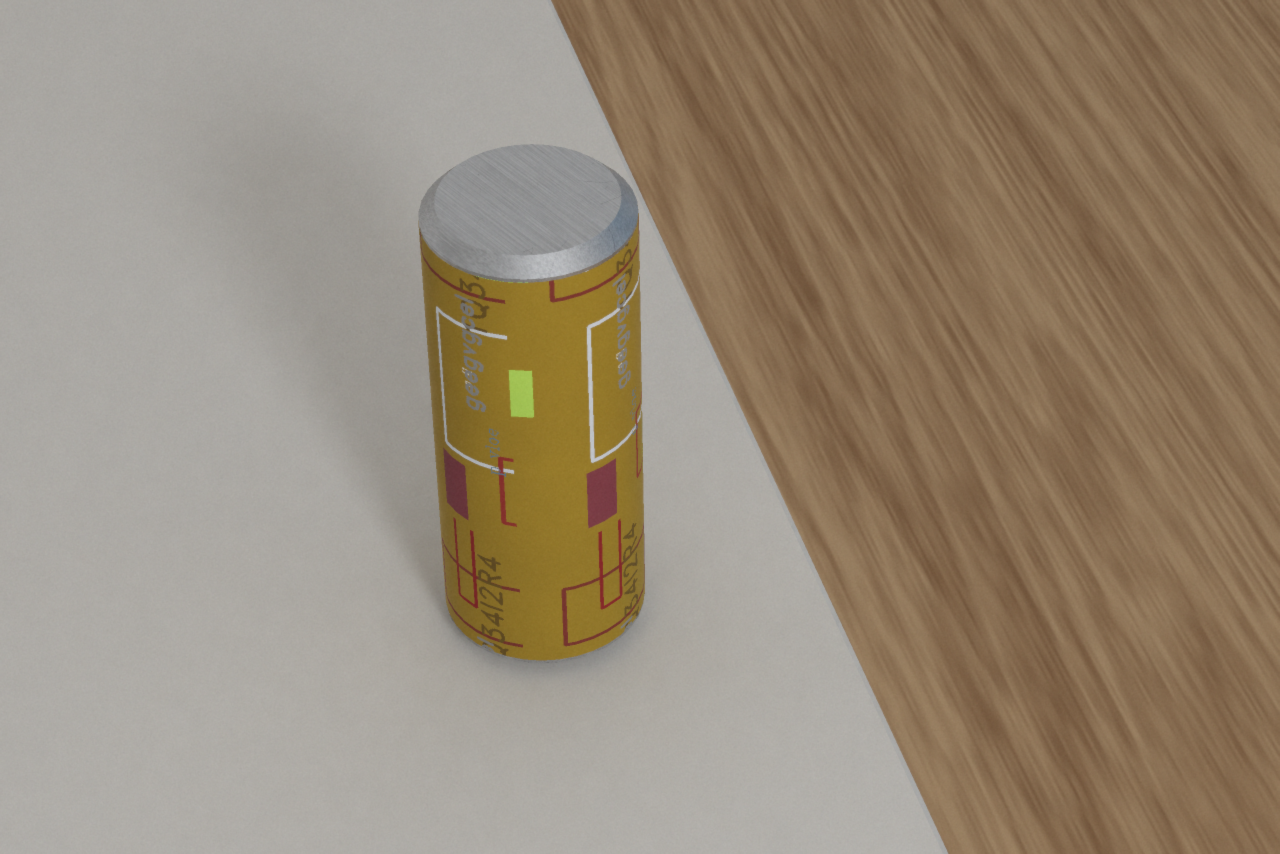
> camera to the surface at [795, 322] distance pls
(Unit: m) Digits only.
1.95
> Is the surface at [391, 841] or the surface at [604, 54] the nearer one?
surface at [391, 841]
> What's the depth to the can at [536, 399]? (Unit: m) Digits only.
0.77
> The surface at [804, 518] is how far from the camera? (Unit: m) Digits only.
1.81
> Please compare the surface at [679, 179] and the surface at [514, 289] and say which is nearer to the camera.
surface at [514, 289]
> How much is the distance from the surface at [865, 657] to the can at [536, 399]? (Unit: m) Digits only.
0.98
